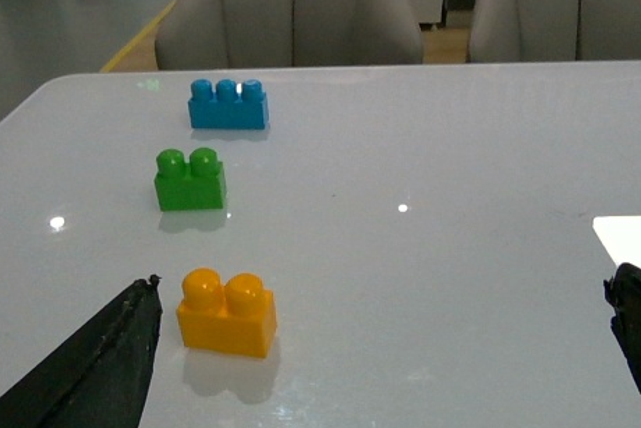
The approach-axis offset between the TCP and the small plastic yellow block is 19.7 cm.
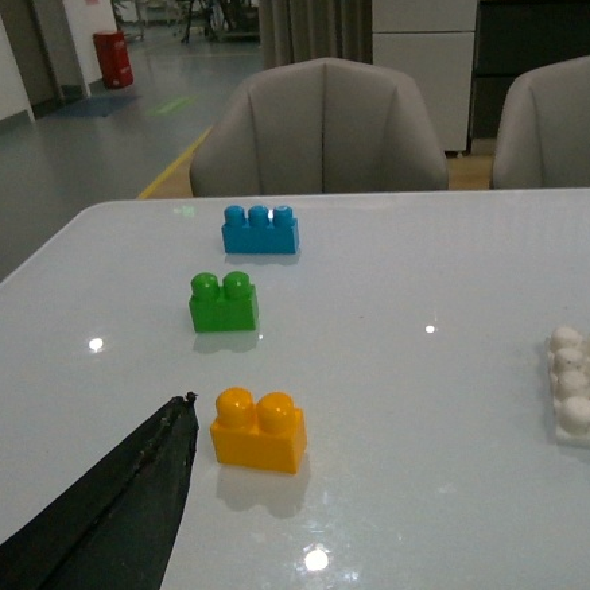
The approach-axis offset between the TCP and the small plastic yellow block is 19.8 cm.
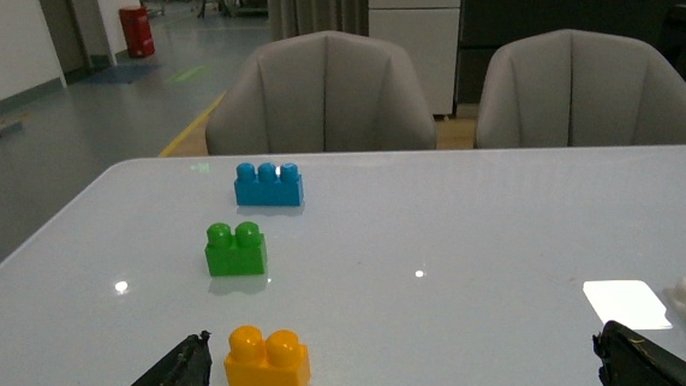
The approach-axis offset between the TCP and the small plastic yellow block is 19.8 cm.
